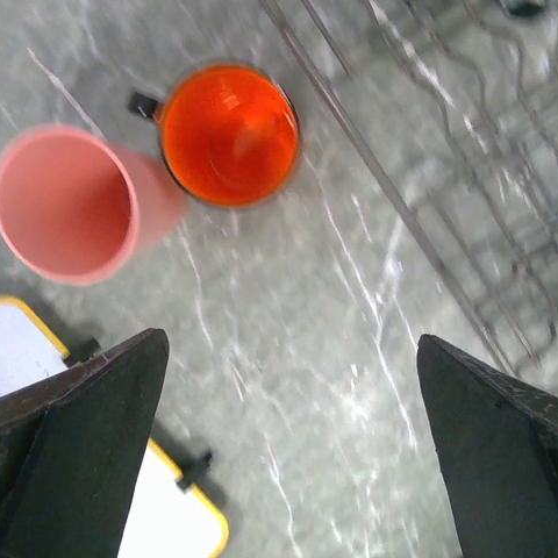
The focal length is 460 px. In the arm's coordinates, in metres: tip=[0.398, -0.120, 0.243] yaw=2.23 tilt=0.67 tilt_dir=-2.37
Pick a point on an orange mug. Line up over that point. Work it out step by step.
Orange mug: at (229, 134)
Where the gripper would land: (326, 246)
Offset right in the picture ≈ -0.078 m
Offset up in the picture ≈ 0.089 m
Picture right, in the arm's axes = (cos(yaw), sin(yaw)) = (cos(2.23), sin(2.23)) = (-0.612, 0.790)
Picture up, in the arm's axes = (-sin(yaw), cos(yaw)) = (-0.790, -0.612)
Move = offset right × picture right + offset up × picture up = -0.078 × (-0.612, 0.790) + 0.089 × (-0.790, -0.612) = (-0.023, -0.116) m
New position = tip + move = (0.398, -0.120) + (-0.023, -0.116) = (0.375, -0.236) m
Length of the move = √((-0.023)² + (-0.116)²) = 0.118 m
Already lined up (within 0.02 m)? 0.118 ≥ 0.02, so no
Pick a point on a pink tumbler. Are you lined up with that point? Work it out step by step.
Pink tumbler: at (69, 202)
Where the gripper would land: (326, 246)
Offset right in the picture ≈ -0.166 m
Offset up in the picture ≈ 0.039 m
Picture right, in the arm's axes = (cos(yaw), sin(yaw)) = (cos(2.23), sin(2.23)) = (-0.612, 0.790)
Picture up, in the arm's axes = (-sin(yaw), cos(yaw)) = (-0.790, -0.612)
Move = offset right × picture right + offset up × picture up = -0.166 × (-0.612, 0.790) + 0.039 × (-0.790, -0.612) = (0.071, -0.155) m
New position = tip + move = (0.398, -0.120) + (0.071, -0.155) = (0.469, -0.275) m
Length of the move = √(0.071² + (-0.155)²) = 0.170 m
Lined up (within 0.02 m)? 0.170 ≥ 0.02, so no
